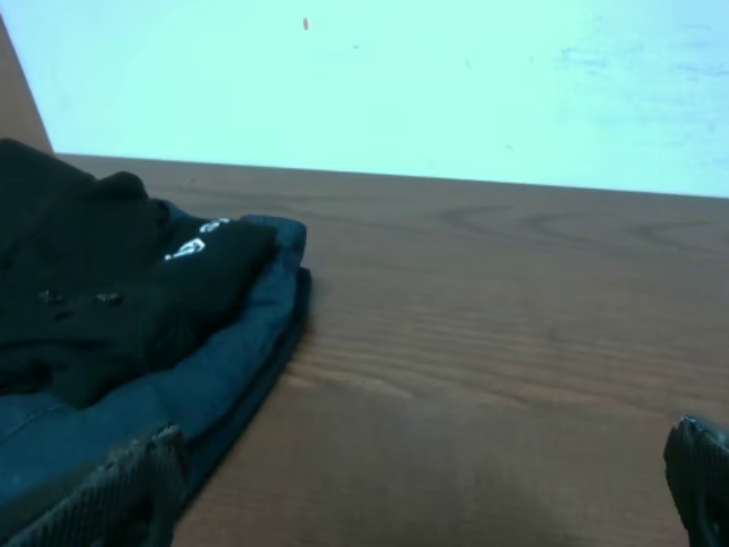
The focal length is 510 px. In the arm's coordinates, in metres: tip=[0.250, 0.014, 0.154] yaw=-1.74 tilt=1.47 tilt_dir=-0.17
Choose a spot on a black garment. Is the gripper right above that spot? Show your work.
Black garment: pixel (82, 290)
Spot straight below the gripper: below the image
Gap right in the image: about -0.176 m
Gap up in the image: about 0.153 m
Image right, in the arm's axes = (cos(yaw), sin(yaw)) = (cos(-1.74), sin(-1.74)) = (-0.168, -0.986)
Image up, in the arm's axes = (-sin(yaw), cos(yaw)) = (0.986, -0.168)
Move = gap right * image right + gap up * image up = -0.176 * (-0.168, -0.986) + 0.153 * (0.986, -0.168) = (0.180, 0.148) m
New position = tip + move = (0.250, 0.014) + (0.180, 0.148) = (0.430, 0.162) m
Distance to move = sqrt(0.180^2 + 0.148^2) = 0.233 m
Lined up (within 0.02 m)? 0.233 >= 0.02, so no
